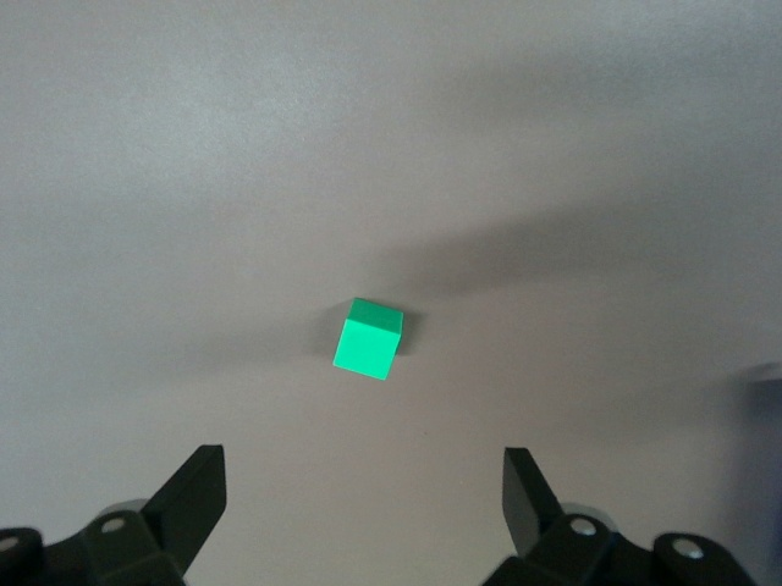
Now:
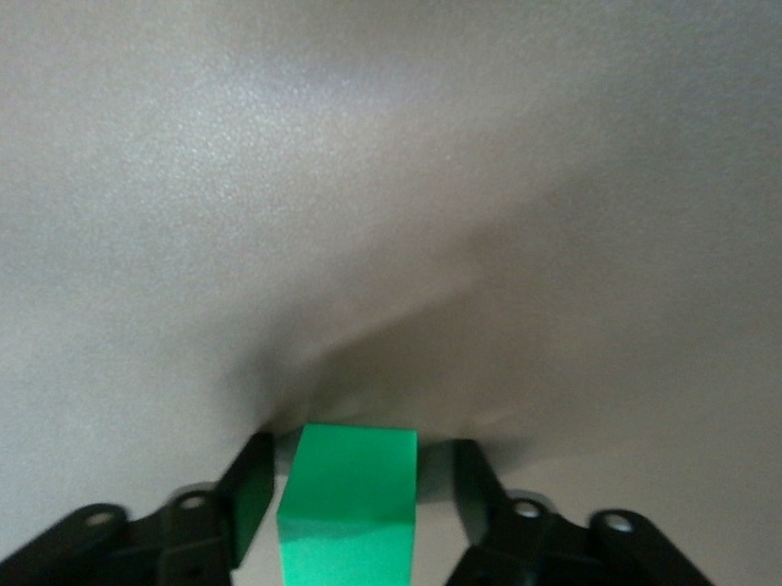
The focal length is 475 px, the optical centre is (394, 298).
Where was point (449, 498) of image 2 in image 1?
[415, 354]
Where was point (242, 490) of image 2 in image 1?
on the gripper
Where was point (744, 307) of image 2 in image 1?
[552, 287]
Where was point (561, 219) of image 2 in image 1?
[491, 234]
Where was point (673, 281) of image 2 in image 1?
[528, 270]
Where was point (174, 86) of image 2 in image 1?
[363, 148]
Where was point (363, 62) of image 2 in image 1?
[435, 160]
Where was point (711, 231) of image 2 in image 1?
[544, 253]
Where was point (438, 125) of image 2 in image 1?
[455, 188]
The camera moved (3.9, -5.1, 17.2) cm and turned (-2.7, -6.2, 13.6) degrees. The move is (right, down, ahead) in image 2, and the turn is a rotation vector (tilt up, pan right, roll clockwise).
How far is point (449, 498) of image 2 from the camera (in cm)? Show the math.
Match in image 1: (415, 354)
Lens distortion: small
Without the rotation = (415, 354) rotated by (2.7, 6.2, -13.6) degrees = (476, 319)
Shift in y = 319 − 498 = -179 px
Pixels from centre = 319 − 298 = 21 px
Depth = (focal length × move down − pixels from centre × move ahead) / shift = (475 × (-5.1) − 21 × 17.2) / (-179) = (-2422.5 − 361.2) / (-179) = -2783.7 / (-179) = 15.6 cm
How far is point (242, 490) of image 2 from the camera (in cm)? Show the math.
Match in image 1: it moves with the camera, so can't triangulate
Estimated depth ≈ 12.5 cm
